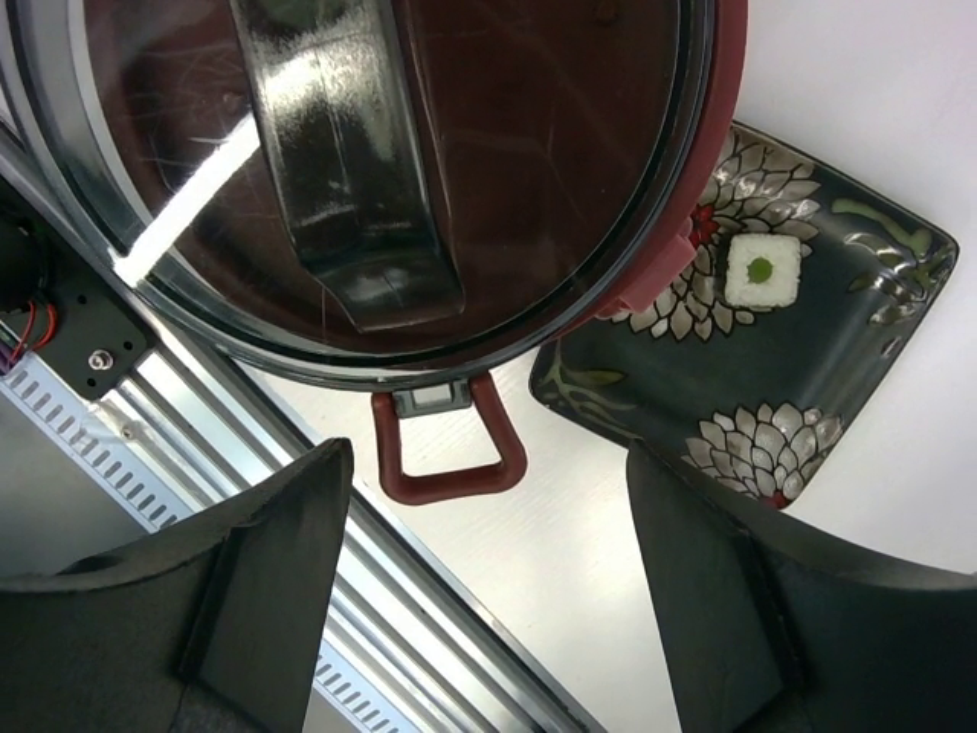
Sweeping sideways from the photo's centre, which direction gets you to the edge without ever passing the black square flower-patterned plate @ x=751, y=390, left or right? left
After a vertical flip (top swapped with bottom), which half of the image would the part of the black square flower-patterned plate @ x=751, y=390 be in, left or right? right
